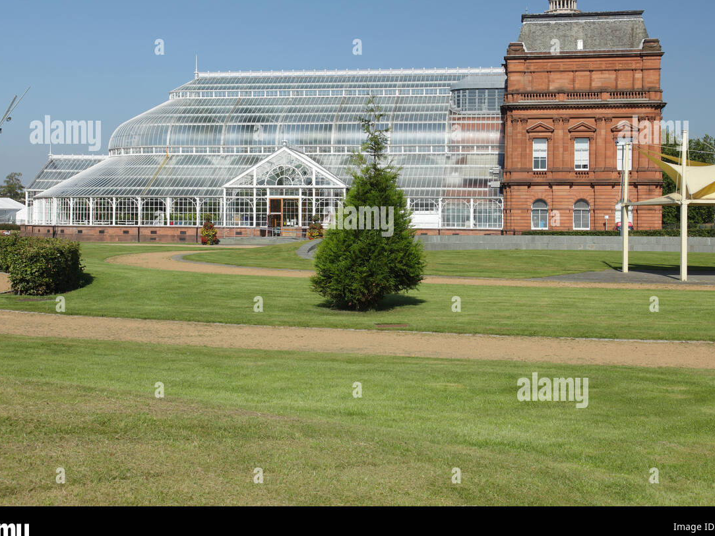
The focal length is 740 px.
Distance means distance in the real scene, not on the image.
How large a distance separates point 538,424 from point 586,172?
57.0 metres

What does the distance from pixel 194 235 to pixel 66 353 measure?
4859 centimetres

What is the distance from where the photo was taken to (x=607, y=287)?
2996 cm

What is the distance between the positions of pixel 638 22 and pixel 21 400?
6650 centimetres

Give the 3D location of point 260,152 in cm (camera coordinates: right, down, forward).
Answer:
(-979, -1162, 7381)

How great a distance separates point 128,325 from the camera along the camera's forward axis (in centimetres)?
2044

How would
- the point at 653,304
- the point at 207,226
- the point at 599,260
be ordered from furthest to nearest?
the point at 207,226 > the point at 599,260 > the point at 653,304

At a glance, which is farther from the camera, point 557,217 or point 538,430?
point 557,217

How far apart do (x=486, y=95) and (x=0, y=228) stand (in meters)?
52.4

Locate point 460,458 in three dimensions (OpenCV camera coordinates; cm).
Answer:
(103, 191, 743)

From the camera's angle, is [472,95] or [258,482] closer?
[258,482]

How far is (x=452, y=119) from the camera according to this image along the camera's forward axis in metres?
73.3

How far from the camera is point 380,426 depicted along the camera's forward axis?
909cm

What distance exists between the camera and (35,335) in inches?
710

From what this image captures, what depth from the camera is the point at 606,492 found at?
6951 mm

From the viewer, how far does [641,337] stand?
18496 millimetres

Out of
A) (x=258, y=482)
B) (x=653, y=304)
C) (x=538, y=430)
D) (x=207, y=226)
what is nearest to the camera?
(x=258, y=482)

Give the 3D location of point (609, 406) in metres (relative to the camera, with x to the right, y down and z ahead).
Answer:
(3.65, 2.01, 10.75)

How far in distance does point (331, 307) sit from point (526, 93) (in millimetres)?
44792

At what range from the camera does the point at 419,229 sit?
203 feet

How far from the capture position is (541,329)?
1987 cm

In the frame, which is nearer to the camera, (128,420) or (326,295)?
(128,420)

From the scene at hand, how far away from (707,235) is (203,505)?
5614 cm
